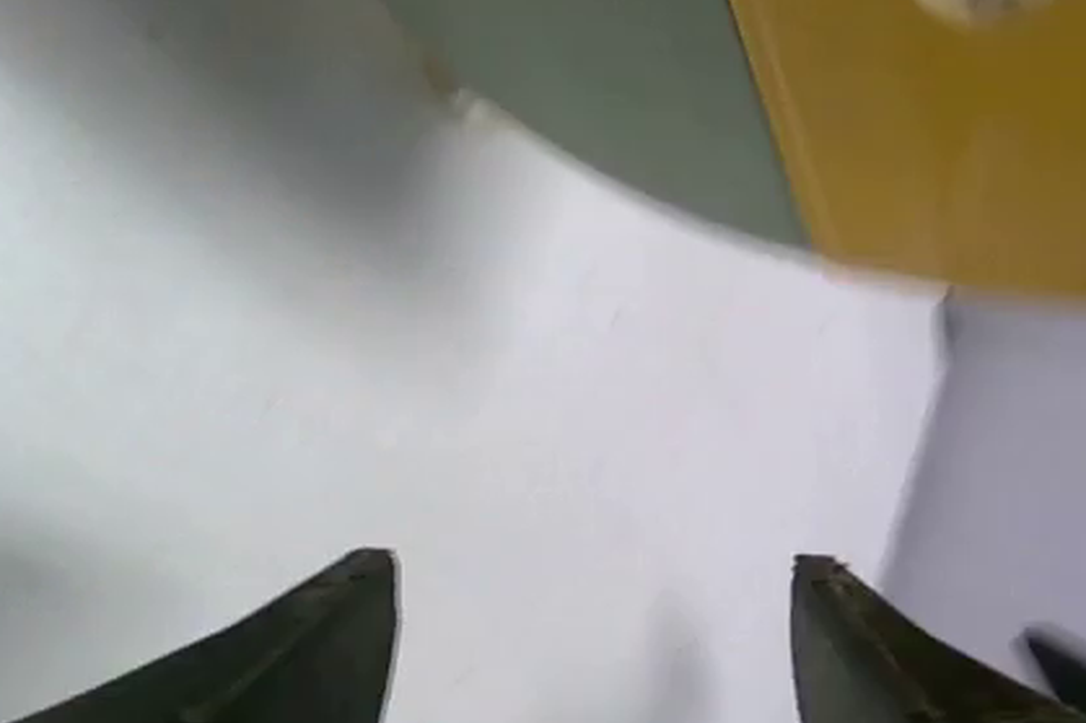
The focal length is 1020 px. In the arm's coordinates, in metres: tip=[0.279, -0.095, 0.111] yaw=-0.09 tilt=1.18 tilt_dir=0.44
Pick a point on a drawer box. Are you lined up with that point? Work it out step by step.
Drawer box: pixel (1035, 117)
Where the gripper would land if lowered vertically: (130, 461)
Offset right in the image: about 0.048 m
Offset up in the image: about 0.063 m
Image right, in the arm's axes = (cos(yaw), sin(yaw)) = (cos(-0.09), sin(-0.09)) = (0.996, -0.090)
Image up, in the arm's axes = (-sin(yaw), cos(yaw)) = (0.090, 0.996)
Move = offset right * image right + offset up * image up = 0.048 * (0.996, -0.090) + 0.063 * (0.090, 0.996) = (0.053, 0.058) m
New position = tip + move = (0.279, -0.095) + (0.053, 0.058) = (0.332, -0.037) m
Length of the move = sqrt(0.053^2 + 0.058^2) = 0.079 m
Lined up (within 0.02 m)? 0.079 >= 0.02, so no
